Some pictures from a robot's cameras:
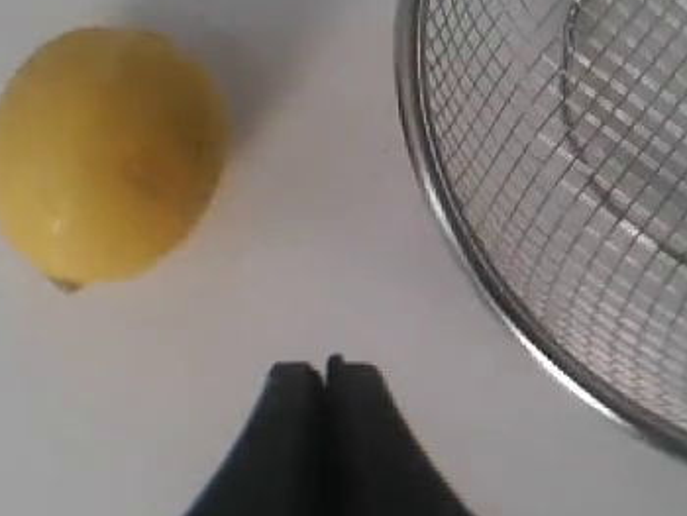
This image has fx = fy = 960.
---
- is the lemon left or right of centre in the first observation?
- Left.
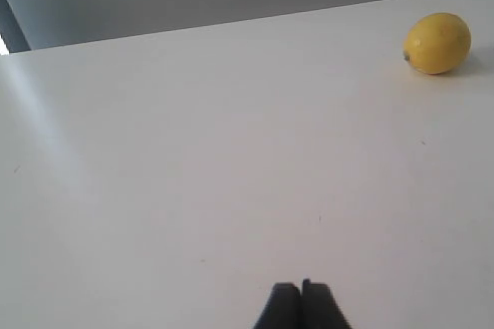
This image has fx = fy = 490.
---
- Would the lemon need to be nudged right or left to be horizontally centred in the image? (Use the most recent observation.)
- Left.
